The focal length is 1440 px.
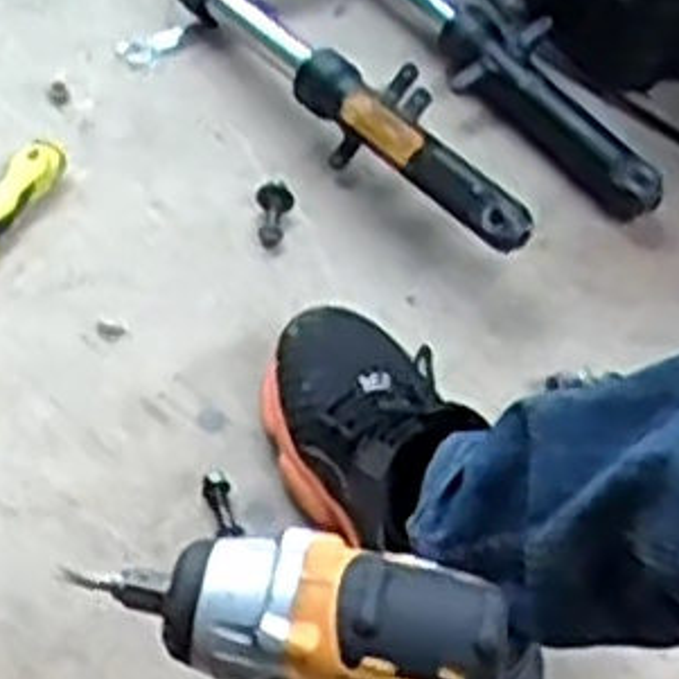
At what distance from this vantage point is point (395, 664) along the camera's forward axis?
0.504 meters

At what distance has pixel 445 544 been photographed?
0.675 meters

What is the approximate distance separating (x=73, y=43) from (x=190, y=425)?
37.7 cm

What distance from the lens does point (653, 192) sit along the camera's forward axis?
3.343ft

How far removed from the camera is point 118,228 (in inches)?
39.44

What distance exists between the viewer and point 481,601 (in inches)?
20.48

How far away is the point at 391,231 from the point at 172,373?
0.210m

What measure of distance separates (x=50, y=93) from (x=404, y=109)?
0.895 ft

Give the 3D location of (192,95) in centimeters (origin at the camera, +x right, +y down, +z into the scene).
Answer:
(-11.0, -18.1, 109.2)

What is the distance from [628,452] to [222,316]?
424 mm

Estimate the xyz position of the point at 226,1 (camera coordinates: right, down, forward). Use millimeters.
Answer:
(-86, -253, 1107)

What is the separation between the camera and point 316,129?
3.463ft

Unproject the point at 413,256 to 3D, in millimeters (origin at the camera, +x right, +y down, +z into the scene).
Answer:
(52, -57, 1020)

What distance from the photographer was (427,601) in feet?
1.688

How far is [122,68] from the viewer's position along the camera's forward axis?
1.105 metres

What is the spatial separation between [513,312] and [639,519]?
39.5 cm

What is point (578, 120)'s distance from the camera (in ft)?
3.473
